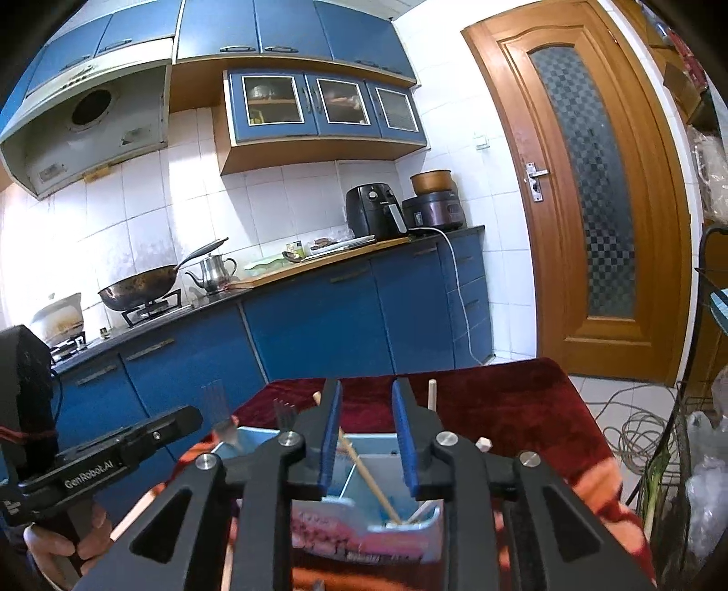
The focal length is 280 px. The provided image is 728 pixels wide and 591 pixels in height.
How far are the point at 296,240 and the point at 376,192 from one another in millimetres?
450

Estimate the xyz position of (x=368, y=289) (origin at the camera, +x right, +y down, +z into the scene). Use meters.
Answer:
(0.013, -0.089, 0.972)

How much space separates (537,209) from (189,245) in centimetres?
154.2

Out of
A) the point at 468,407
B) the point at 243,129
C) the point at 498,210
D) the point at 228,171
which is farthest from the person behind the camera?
the point at 498,210

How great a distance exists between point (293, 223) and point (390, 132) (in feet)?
2.293

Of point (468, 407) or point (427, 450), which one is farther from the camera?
point (468, 407)

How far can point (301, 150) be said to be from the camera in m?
1.095

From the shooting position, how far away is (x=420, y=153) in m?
1.471

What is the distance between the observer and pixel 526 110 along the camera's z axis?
0.829 m

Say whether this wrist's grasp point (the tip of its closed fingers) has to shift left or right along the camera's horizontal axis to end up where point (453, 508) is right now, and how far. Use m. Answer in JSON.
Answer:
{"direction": "right", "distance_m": 0.018}

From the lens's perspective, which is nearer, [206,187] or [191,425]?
[191,425]

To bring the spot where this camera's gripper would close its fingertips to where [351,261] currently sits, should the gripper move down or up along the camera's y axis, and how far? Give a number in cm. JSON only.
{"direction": "up", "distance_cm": 21.4}

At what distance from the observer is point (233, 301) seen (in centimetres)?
69.9

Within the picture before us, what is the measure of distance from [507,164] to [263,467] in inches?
58.77

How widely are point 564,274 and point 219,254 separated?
4.972 ft

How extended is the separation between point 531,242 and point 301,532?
1366mm

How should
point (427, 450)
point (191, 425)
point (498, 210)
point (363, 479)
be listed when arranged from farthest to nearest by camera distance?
point (498, 210) → point (363, 479) → point (191, 425) → point (427, 450)

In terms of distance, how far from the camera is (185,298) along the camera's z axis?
101.5 centimetres

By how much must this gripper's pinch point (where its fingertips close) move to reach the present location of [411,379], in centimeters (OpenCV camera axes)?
(7.7, 7.2, 33.0)

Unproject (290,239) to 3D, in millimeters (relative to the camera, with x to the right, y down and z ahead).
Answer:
(-364, -369, 1289)

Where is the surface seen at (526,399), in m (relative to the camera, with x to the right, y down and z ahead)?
(0.220, 0.115, 0.323)

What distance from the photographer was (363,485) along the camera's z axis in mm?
192

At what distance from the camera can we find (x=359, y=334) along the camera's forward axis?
0.964 metres

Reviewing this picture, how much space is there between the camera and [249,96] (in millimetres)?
792

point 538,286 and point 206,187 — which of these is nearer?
point 206,187

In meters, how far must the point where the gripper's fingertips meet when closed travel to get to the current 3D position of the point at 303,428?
0.053

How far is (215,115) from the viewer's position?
90.6 centimetres
